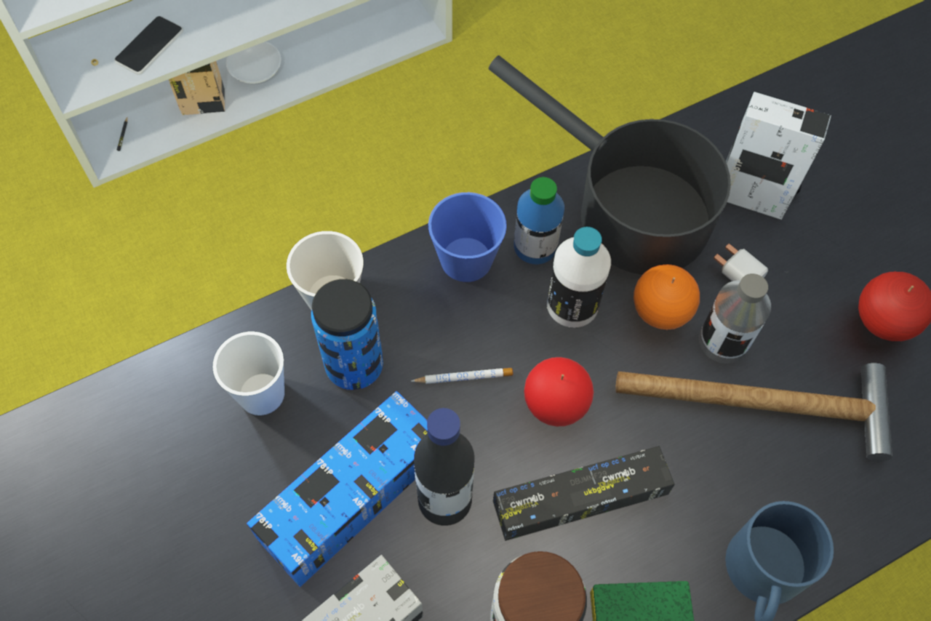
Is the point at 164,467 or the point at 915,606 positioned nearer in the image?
the point at 164,467

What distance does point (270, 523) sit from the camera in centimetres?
103.1

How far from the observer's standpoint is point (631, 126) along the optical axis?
124.3cm

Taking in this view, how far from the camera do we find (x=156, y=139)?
2283 millimetres

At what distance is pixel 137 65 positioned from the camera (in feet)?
6.81

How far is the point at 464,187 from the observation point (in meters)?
2.25

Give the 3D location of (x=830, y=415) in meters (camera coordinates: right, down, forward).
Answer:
(0.416, 0.120, 1.151)

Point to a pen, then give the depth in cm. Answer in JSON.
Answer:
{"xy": [465, 376], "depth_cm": 117.4}

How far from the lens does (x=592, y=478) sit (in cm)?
108.9

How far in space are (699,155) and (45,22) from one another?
49.02 inches

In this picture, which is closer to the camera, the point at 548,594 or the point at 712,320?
the point at 548,594

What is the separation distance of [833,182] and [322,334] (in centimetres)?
70.8

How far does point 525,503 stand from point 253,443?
1.036 feet

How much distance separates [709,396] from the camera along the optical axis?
1152mm

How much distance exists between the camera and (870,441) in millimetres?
1131

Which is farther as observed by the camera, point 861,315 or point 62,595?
point 861,315

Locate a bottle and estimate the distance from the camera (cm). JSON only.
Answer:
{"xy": [735, 319], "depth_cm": 110.9}

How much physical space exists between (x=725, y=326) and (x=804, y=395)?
0.420 ft

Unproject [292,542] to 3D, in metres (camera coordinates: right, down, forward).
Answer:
(-0.176, 0.235, 1.022)
